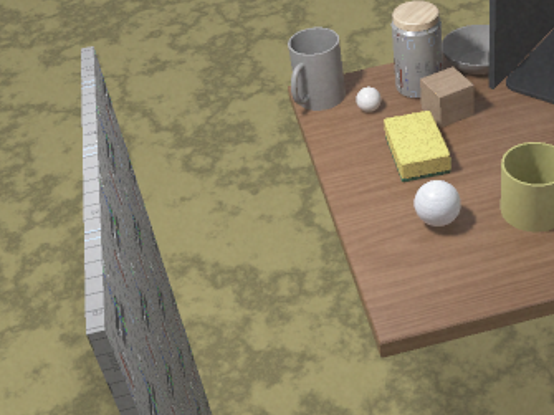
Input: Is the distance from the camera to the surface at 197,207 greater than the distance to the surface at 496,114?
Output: yes
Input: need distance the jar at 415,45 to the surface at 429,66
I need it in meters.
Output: 0.05
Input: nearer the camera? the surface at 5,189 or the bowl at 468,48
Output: bowl at 468,48
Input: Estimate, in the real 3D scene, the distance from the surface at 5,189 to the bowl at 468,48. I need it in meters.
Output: 1.83
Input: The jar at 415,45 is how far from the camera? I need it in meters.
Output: 1.33
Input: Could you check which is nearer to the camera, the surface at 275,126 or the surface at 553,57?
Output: surface at 553,57
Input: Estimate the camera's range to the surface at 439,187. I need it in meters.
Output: 1.15
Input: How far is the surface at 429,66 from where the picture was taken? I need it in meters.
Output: 1.36
